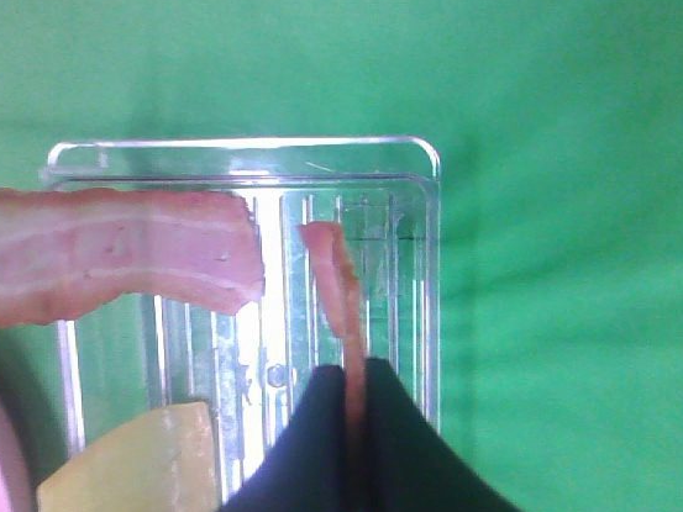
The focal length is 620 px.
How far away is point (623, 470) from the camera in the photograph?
0.248 meters

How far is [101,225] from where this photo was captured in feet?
0.751

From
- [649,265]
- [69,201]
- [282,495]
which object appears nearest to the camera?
[282,495]

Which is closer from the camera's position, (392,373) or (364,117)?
(392,373)

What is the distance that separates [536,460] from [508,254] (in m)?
0.085

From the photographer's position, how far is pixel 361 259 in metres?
0.247

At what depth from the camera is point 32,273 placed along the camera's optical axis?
7.86 inches

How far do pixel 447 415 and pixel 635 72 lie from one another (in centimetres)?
14.8

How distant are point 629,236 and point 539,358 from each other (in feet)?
0.189

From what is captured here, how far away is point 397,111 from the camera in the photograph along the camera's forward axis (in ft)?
0.779

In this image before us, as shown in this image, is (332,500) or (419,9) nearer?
(332,500)

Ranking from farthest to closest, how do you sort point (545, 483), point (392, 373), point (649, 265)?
1. point (545, 483)
2. point (649, 265)
3. point (392, 373)

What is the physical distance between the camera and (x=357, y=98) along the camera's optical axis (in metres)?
0.239

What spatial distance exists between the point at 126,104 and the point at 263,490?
0.212m

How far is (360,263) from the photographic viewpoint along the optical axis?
24.7 cm

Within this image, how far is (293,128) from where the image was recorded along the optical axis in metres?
0.244

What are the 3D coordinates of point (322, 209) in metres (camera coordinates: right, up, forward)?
(-0.007, 0.019, 0.245)

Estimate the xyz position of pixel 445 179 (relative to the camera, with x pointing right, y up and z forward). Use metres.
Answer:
(0.040, 0.030, 0.238)

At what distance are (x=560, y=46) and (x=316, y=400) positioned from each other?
0.181 meters

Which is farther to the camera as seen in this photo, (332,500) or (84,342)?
(84,342)

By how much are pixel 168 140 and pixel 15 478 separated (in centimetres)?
15.4

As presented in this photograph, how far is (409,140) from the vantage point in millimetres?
237

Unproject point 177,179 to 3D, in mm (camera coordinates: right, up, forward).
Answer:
(-67, 31, 250)
